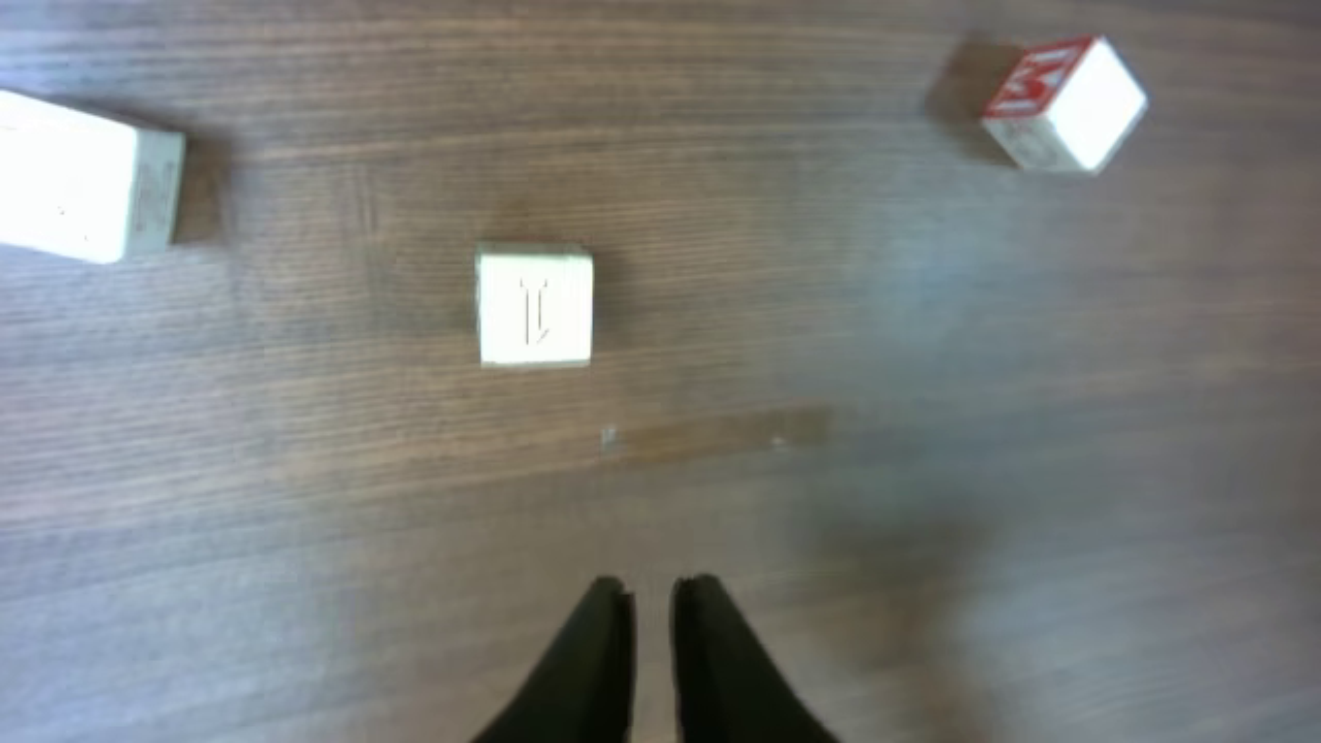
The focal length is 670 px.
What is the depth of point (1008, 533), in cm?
30.1
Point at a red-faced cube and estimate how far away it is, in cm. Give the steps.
Location: (1066, 110)
Edges: (1016, 68), (1120, 146)
Apparent size = √((1120 − 1016)² + (146 − 68)²) = 130 px
Physical size ≈ 4.3 cm
Distance from the camera = focal length × physical size / apparent size = 670 × 4.3 / 130 = 22.2 cm
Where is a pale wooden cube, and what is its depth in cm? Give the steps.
Location: (533, 277)
Edges: (534, 244), (534, 364)
Apparent size = 364 − 244 = 120 px
Physical size ≈ 3.3 cm
Distance from the camera = focal length × physical size / apparent size = 670 × 3.3 / 120 = 18.4 cm
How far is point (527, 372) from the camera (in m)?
0.217
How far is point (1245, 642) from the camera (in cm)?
38.5
